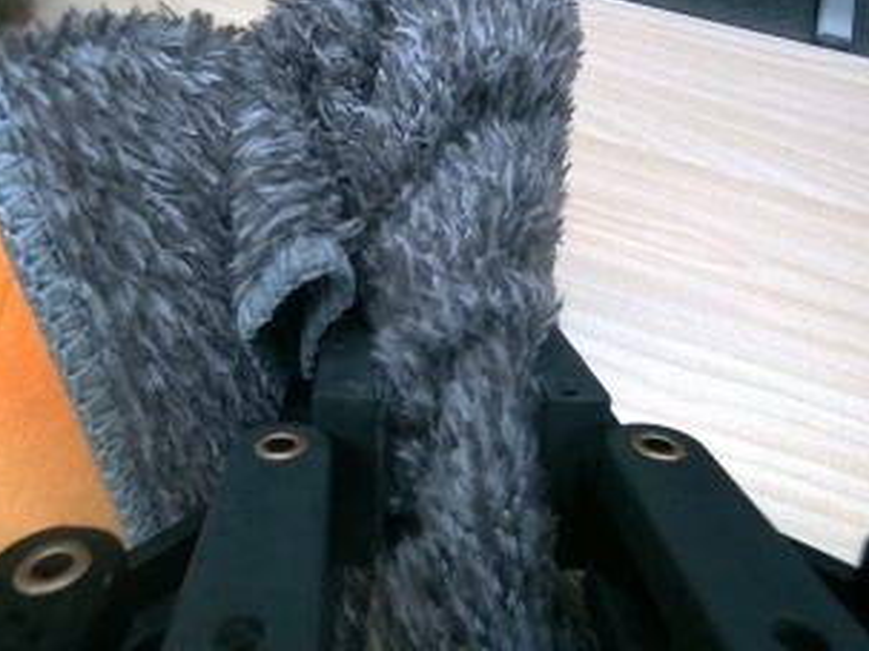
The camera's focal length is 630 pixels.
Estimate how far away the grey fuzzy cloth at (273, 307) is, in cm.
8.7
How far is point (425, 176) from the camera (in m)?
0.087
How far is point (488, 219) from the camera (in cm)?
8.4
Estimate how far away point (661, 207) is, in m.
0.278
